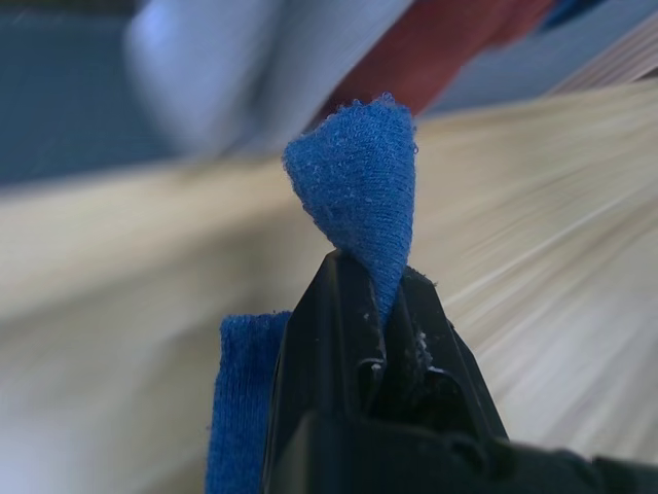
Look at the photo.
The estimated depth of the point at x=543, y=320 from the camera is 233 millimetres.
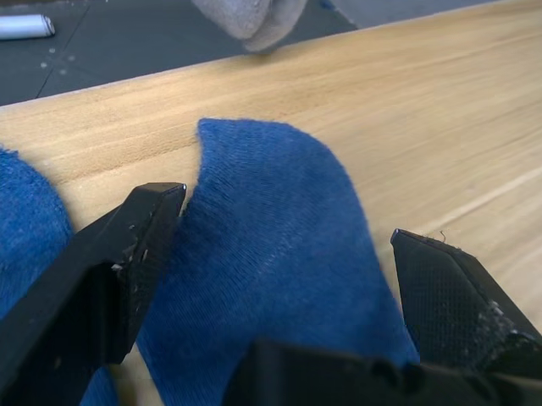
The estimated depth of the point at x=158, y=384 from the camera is 85 millimetres.
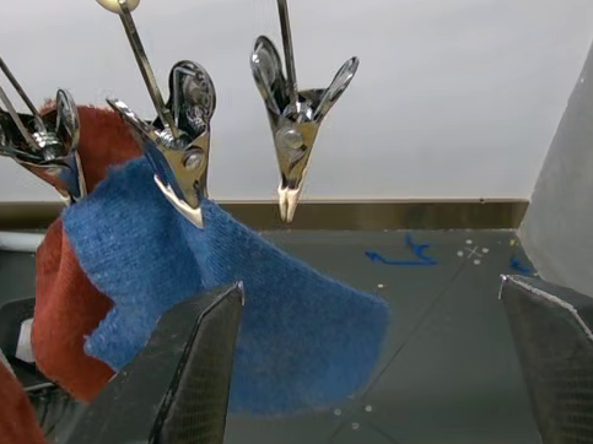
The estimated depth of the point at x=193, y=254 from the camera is 159 millimetres.
